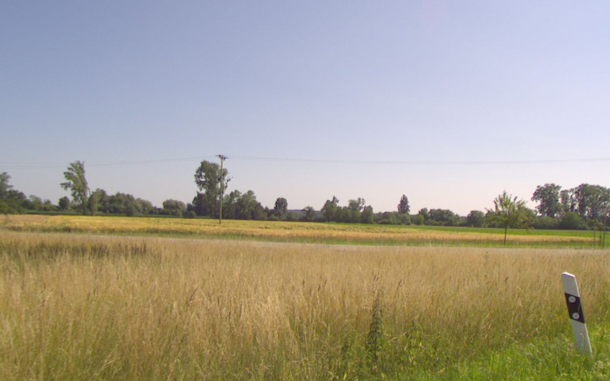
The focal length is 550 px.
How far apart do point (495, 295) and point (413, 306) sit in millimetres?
1458

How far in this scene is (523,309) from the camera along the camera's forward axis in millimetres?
7873

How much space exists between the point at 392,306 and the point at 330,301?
110 cm

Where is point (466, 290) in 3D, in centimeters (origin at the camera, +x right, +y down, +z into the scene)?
(212, 127, 724)

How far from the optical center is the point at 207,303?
6.35m

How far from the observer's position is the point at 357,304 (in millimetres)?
7082

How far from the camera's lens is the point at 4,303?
4.41 m

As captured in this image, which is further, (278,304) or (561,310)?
(561,310)

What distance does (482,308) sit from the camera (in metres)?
6.89

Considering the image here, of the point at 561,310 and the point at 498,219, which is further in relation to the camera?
the point at 498,219

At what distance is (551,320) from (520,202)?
38590 mm

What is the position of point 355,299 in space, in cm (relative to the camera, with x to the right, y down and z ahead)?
(68, 141, 733)

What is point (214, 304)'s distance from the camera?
21.5 ft

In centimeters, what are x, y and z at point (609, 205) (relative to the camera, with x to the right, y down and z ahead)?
(1639, 82, 3033)

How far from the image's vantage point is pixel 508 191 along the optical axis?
145 ft

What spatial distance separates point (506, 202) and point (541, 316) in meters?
38.6

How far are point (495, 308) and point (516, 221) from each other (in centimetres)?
3892

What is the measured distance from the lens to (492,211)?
149 ft

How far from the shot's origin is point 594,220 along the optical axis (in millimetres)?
48192

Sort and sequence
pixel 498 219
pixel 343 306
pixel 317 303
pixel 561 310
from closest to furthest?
1. pixel 317 303
2. pixel 343 306
3. pixel 561 310
4. pixel 498 219

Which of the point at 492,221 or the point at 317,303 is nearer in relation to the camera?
the point at 317,303

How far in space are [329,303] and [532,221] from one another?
136 feet

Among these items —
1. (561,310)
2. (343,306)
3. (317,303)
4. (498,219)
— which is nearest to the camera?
(317,303)
